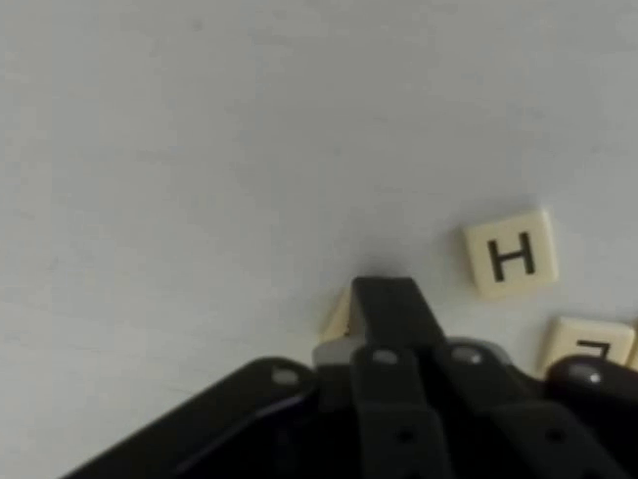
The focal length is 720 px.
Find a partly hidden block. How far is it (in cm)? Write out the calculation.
Pixel: (592, 338)
Endpoints: (544, 346), (631, 346)
Size in pixels = 631 - 544 = 87 px
Actual size ≈ 2.0 cm
Depth = focal length × actual size / size in pixels = 720 × 2.0 / 87 = 16.6 cm
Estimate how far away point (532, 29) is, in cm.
14.6
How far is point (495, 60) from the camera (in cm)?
14.9
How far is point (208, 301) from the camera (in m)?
0.179
